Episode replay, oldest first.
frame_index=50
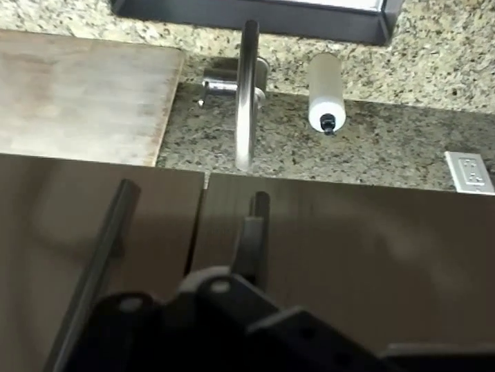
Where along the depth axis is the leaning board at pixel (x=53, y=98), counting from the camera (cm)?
Roughly 88.1 centimeters.
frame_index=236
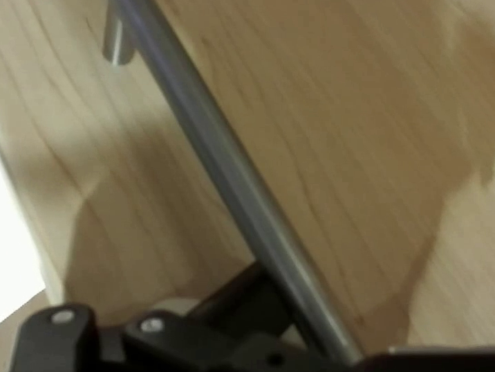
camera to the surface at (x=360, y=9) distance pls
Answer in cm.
Roughly 43.5 centimeters.
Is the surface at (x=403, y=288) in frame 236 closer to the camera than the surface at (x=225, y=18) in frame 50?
Yep.
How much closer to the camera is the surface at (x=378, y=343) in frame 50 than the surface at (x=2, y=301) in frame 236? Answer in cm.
71.7 centimeters.
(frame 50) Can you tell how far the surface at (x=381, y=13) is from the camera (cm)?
Roughly 103.1 centimeters.
